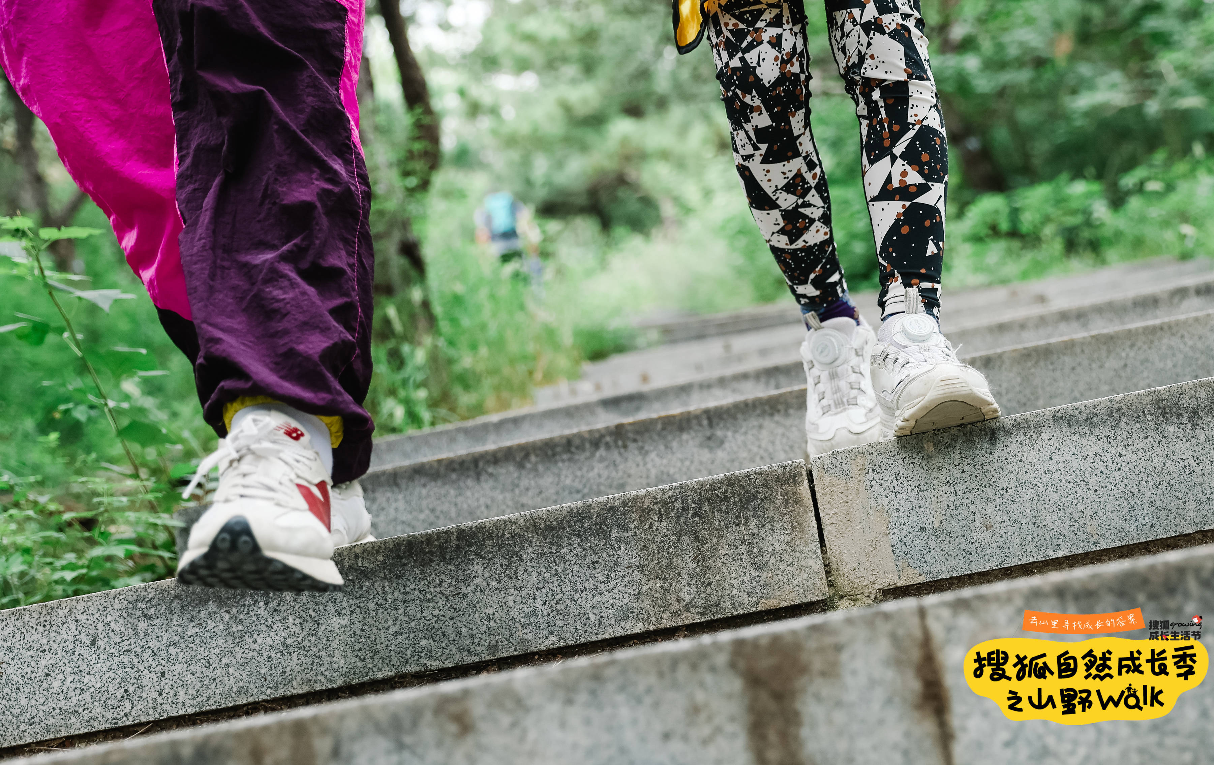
> what is distance of the black rubber outsole at column 247, row 566 to the camera
Answer in millimeters.
762 mm
> Next, the distance between the black rubber outsole at column 247, row 566 and the white new balance sneaker at column 272, row 514. Answer in millimeters.
42 mm
> Order the white new balance sneaker at column 272, row 514 and point column 1023, row 449 by distance to the camera: which is closest?
The white new balance sneaker at column 272, row 514
